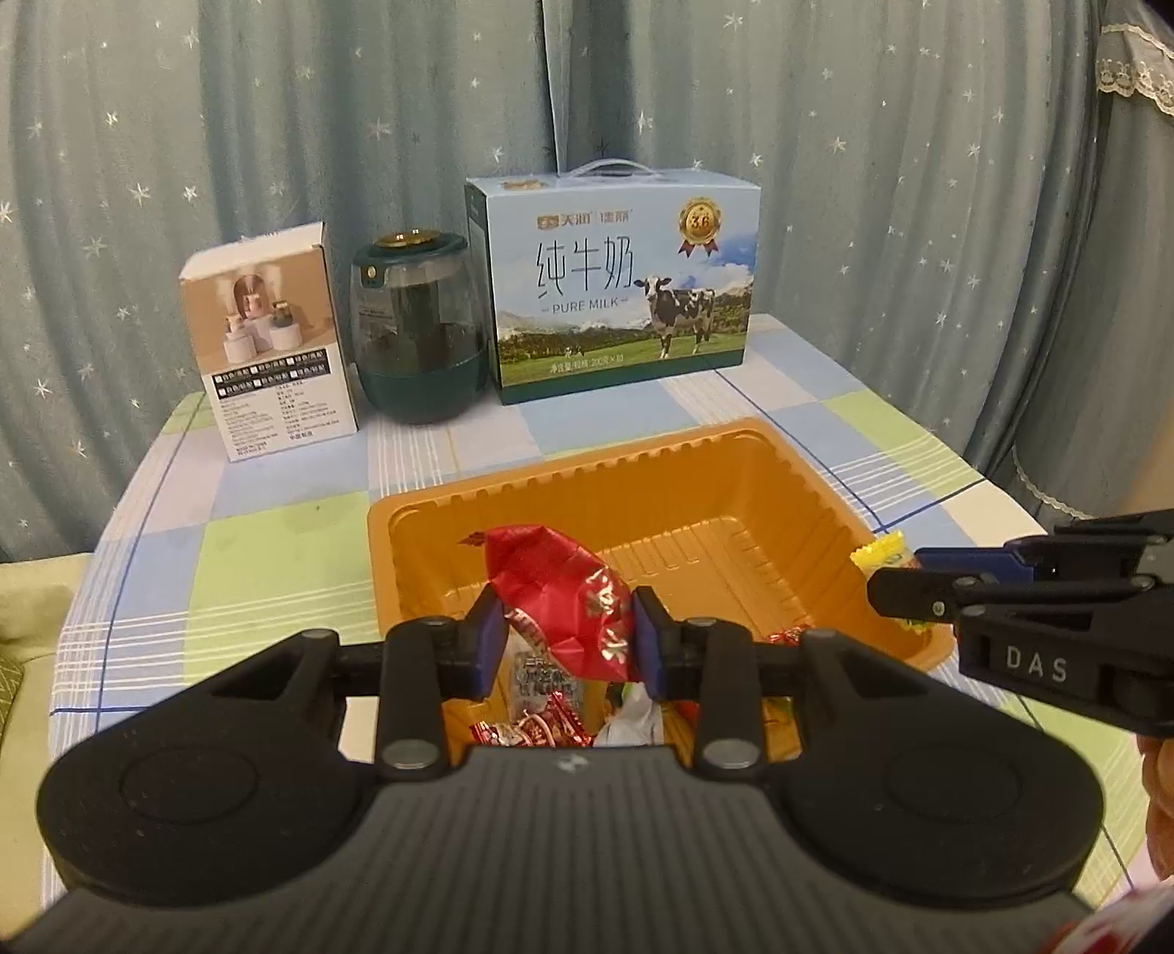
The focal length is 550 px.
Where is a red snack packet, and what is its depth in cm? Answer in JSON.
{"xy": [564, 597], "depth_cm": 14.6}
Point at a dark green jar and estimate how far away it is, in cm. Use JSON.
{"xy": [417, 310], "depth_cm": 43.0}
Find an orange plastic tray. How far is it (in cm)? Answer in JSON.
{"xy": [719, 518], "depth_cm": 39.0}
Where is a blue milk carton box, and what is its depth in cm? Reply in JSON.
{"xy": [613, 279], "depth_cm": 49.0}
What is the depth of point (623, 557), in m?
0.364
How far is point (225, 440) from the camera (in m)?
0.442
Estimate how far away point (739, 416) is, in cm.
51.0
